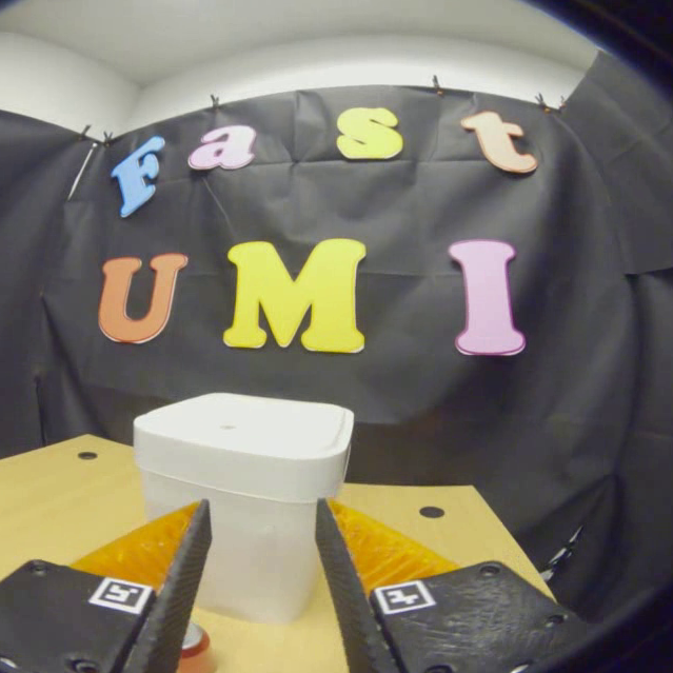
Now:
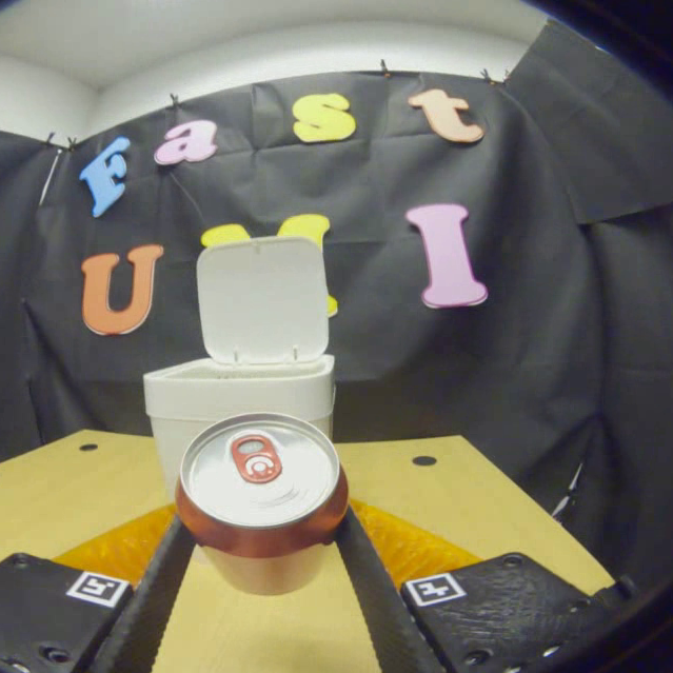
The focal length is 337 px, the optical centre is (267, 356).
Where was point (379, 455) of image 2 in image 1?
[386, 501]
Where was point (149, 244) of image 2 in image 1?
[173, 253]
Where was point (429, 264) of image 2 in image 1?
[467, 306]
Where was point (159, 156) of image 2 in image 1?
[193, 160]
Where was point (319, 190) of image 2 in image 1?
[358, 212]
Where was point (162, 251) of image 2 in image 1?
[186, 261]
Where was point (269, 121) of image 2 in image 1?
[311, 132]
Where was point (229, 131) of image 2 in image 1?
[268, 139]
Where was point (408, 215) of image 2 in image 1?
[450, 249]
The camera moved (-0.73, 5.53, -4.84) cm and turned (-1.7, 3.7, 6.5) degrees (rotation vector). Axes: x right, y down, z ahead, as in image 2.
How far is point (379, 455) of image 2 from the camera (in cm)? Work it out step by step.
In image 1: (386, 501)
Lens distortion: too large to triangulate
Depth by eye ≈ 72.0 cm
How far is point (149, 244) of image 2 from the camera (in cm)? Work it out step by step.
In image 1: (173, 253)
Lens distortion: too large to triangulate
Depth by eye ≈ 91.9 cm
